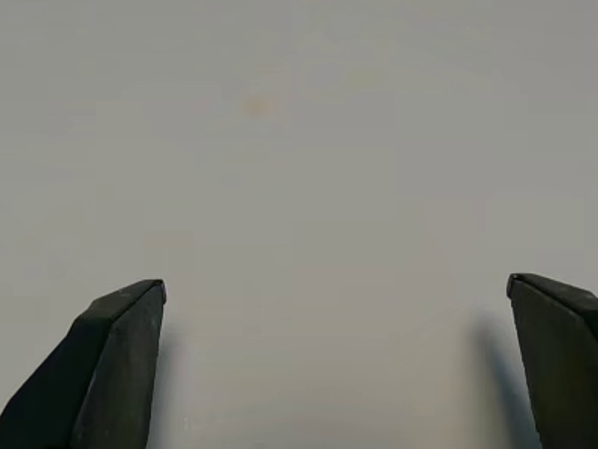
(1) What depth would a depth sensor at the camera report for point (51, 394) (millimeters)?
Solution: 77 mm
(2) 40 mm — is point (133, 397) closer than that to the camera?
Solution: no
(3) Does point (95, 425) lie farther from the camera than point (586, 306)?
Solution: no
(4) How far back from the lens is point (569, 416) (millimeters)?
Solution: 97 mm
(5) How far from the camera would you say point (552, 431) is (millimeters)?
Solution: 102 mm
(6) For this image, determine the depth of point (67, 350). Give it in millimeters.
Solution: 85 mm
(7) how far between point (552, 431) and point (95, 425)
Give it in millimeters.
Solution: 76 mm
